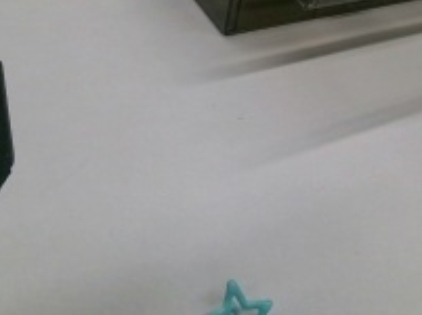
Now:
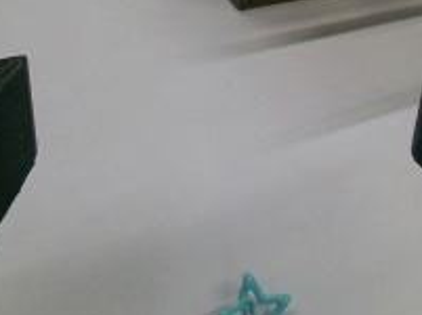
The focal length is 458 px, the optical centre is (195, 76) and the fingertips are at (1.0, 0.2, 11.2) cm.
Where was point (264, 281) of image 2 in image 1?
[247, 288]
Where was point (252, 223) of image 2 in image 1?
[237, 234]
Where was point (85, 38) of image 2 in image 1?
[74, 65]
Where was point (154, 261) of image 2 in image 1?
[142, 271]
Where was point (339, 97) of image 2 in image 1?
[321, 115]
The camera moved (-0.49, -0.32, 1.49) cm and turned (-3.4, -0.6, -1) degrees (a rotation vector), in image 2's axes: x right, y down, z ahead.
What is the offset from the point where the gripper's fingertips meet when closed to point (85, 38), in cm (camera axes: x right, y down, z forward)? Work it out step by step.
Match in image 1: (74, 65)
Lens distortion: small
With the camera's turn undone = (74, 65) rotated by (3.4, 0.6, 1) degrees = (79, 36)
Shift in x = 79 - 85 = -6 px, too small to triangulate
Depth ≈ 28.6 cm
Right of the camera = (x - centre x) * depth / focal length = (85 - 195) * 28.6 / 458 = -6.9 cm
Down from the camera = (y - centre y) * depth / focal length = (38 - 76) * 28.6 / 458 = -2.4 cm
Offset = (right, down, depth) - fingertips = (-6.9, -2.4, 28.6) - (1.0, 0.2, 11.2) = (-7.9, -2.6, 17.4) cm
Is that point where the fingertips would close? no
